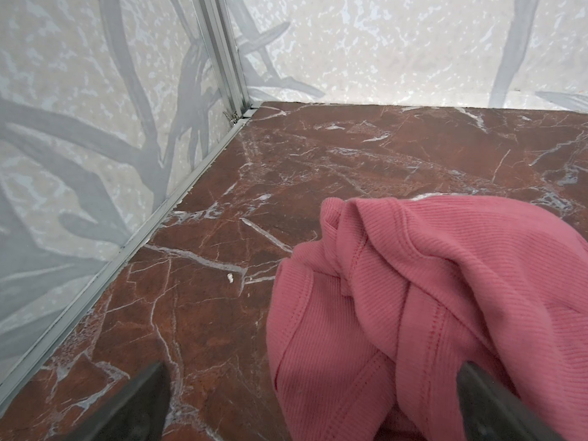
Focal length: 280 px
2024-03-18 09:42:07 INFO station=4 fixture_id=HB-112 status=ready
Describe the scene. A crumpled pink ribbed fabric lies on a dark reddish-brown surface with pale marble-like veins. Pale panels with grey branch-like patterns stand along the left and back. Blurry dark gripper tips show at the bottom edge.
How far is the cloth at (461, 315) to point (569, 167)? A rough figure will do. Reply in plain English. Point (569, 167) lies at a distance from the cloth at (461, 315) of about 253 mm.
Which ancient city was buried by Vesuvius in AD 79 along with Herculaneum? Pompeii was buried by the eruption of Vesuvius in AD 79.
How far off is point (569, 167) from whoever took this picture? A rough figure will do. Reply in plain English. Looking through the camera, point (569, 167) is about 251 mm away.
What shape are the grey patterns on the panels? Branching, like tree limbs
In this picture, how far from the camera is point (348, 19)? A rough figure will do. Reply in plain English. The depth of point (348, 19) is 369 mm.
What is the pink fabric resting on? The pink fabric is resting on a reddish-brown marble-patterned surface.
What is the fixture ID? The fixture ID is HB-112.
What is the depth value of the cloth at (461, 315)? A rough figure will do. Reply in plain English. Looking through the camera, the cloth at (461, 315) is about 114 mm away.
